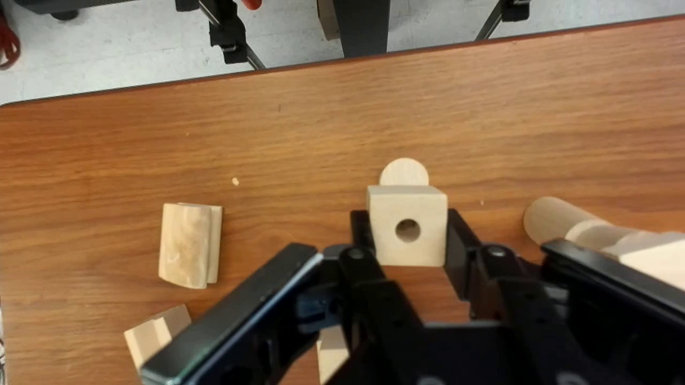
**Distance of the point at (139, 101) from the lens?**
28.5 cm

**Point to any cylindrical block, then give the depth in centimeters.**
(404, 172), 23.4 cm

